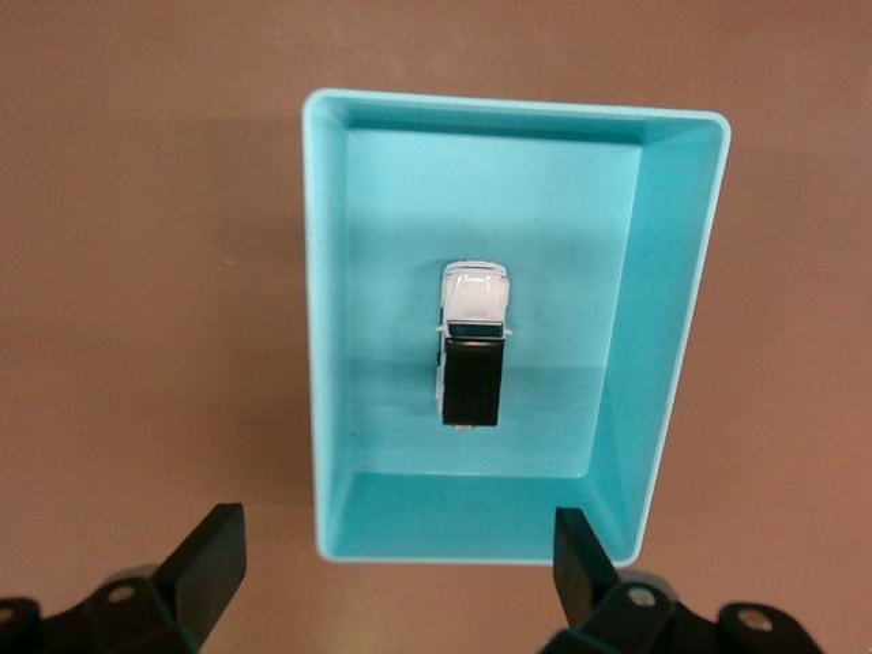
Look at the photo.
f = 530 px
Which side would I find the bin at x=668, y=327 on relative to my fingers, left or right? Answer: right
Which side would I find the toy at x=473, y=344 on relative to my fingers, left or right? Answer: right
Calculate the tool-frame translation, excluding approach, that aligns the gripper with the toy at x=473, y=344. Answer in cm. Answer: Move 3.7 cm right and 2.4 cm up.
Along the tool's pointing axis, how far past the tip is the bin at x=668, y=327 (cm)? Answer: The bin at x=668, y=327: 19.2 cm.
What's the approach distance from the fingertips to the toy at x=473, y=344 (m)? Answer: Something like 0.219 m.
